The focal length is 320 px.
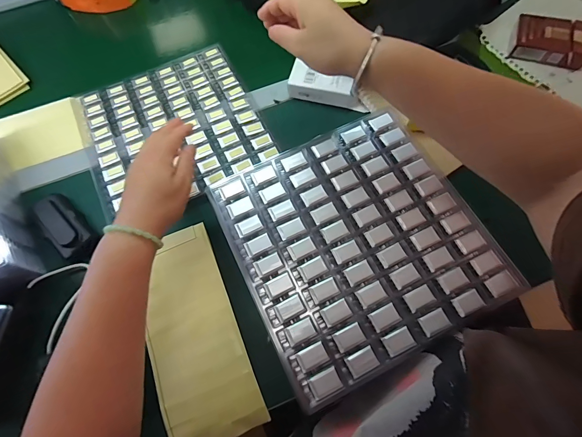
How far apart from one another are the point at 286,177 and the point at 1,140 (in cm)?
43.5

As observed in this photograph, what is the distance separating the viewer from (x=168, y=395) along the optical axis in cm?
36.6

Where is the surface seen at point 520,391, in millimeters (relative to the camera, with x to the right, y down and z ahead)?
(159, 120, 223)

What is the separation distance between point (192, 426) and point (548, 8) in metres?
0.701

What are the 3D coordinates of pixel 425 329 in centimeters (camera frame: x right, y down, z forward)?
(13.8, 11.3, 32.9)

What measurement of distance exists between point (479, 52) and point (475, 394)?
43.9 cm

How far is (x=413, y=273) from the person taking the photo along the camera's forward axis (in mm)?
350

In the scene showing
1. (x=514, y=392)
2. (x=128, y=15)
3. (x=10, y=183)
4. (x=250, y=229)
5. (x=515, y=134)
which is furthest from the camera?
(x=128, y=15)

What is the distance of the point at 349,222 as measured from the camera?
374 mm

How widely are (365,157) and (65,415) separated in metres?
0.391

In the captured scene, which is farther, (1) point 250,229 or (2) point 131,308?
(1) point 250,229

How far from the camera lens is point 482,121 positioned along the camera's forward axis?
30.1 cm

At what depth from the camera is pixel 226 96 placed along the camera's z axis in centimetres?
51.2

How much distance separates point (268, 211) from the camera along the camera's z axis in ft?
1.258

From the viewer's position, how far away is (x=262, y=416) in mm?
363

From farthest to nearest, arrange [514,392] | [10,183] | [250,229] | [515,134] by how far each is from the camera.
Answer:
[10,183]
[250,229]
[515,134]
[514,392]

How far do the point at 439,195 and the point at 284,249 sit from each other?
0.193 metres

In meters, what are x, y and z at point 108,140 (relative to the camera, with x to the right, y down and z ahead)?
(-0.277, -0.119, 0.489)

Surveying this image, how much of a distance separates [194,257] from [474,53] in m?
0.485

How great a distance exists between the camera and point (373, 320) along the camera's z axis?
336 millimetres

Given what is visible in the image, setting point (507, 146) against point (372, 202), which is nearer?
point (507, 146)

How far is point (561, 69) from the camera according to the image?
0.411 meters

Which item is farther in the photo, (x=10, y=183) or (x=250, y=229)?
(x=10, y=183)
